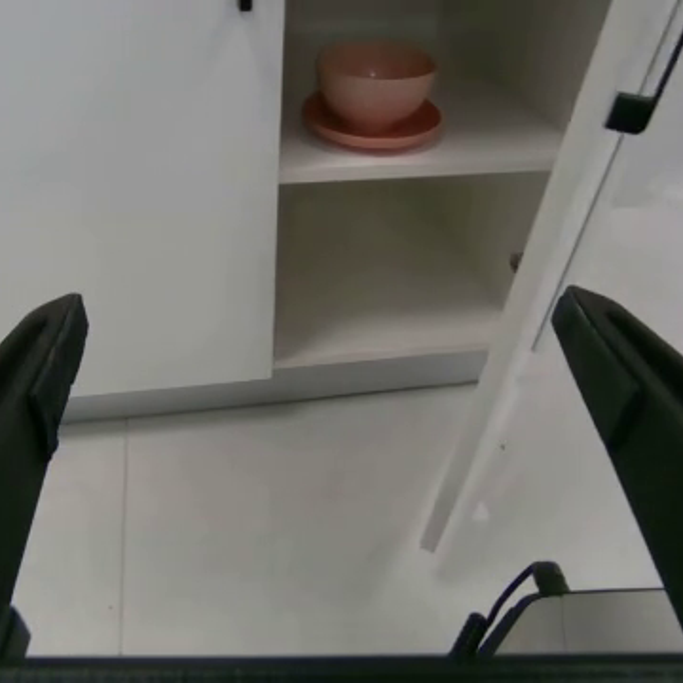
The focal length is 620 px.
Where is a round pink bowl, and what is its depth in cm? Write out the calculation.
Position in the image: (361, 93)
Edges: (321, 87), (429, 87)
Span in the image = 429 - 321 = 108 px
Actual span ≈ 12.4 cm
Depth = focal length · actual span / span in the image = 620 · 12.4 / 108 = 71.2 cm
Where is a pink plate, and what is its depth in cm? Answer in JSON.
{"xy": [416, 131], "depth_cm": 73.0}
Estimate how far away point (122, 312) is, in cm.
74.8
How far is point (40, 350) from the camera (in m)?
0.108
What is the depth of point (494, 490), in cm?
86.4
